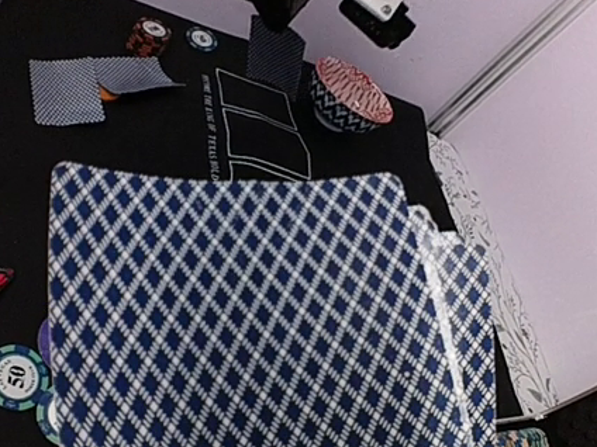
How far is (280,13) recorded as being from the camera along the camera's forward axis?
320 millimetres

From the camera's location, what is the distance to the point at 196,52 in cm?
52.2

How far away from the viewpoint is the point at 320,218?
0.080 m

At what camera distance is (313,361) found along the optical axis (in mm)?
68

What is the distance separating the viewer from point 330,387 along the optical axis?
0.221 feet

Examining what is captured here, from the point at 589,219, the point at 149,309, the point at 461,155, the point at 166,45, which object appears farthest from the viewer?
the point at 461,155

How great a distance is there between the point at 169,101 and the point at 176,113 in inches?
0.60

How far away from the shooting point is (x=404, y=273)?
79 mm

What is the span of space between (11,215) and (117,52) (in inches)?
8.91

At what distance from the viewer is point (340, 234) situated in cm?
7.9

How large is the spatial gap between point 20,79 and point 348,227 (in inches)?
15.38

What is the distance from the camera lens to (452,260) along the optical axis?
0.085 m

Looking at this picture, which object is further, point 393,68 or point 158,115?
point 393,68

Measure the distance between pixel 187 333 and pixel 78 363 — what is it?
0.016m

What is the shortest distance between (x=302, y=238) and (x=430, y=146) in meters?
0.705

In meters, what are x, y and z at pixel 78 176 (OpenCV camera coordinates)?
(-0.032, -0.007, 0.065)

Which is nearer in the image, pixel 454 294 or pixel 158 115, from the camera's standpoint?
pixel 454 294

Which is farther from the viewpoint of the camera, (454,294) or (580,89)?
(580,89)

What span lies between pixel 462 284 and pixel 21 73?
0.412 meters

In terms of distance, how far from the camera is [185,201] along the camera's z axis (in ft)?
0.238

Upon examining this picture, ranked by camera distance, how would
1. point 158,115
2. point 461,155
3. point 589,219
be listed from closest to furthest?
point 158,115
point 589,219
point 461,155

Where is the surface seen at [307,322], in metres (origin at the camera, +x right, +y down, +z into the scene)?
(0.001, 0.015, 0.071)

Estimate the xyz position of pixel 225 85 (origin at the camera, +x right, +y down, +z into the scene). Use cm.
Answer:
(-8.1, -15.4, 51.6)
